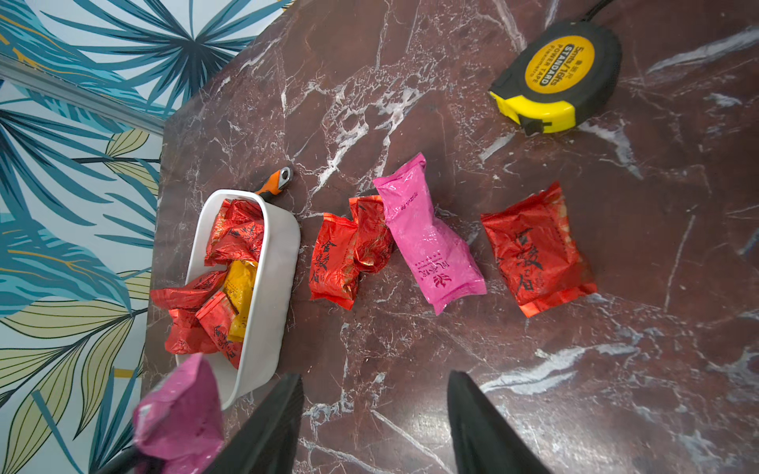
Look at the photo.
Input: To line up the gripper with the tape measure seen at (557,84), which way, right or left, should the tape measure be moved in the camera's view?
[a] left [b] right
Output: a
Input: Taking max over x of the image's centre point and the tape measure, which would be picked, the object or the centre?
[a] the object [b] the centre
Output: a
Input: From the middle of the image, which direction, left or right, should a sideways sweep go so that it meets the red sachet seen at (544,267) on its way to the border?
[a] right [b] left
Output: a
